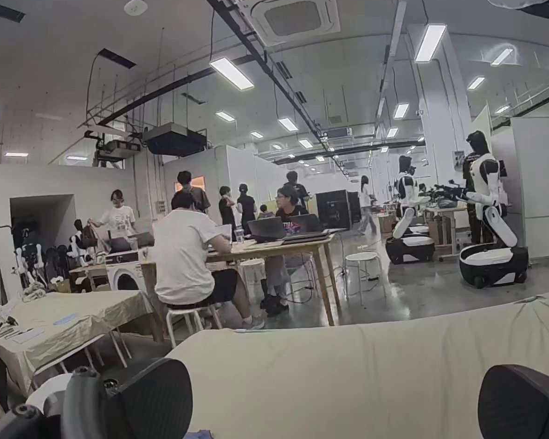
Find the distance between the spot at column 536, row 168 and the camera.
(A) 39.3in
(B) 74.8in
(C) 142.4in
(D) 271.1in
B
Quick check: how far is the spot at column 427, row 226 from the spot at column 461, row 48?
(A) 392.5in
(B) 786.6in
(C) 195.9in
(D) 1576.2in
C
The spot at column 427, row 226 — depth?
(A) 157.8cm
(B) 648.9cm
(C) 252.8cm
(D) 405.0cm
D
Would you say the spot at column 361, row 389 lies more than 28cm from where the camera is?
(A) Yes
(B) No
A
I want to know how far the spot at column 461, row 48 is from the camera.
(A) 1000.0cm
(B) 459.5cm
B
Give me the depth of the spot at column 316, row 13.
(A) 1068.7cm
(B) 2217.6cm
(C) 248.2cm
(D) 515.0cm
C
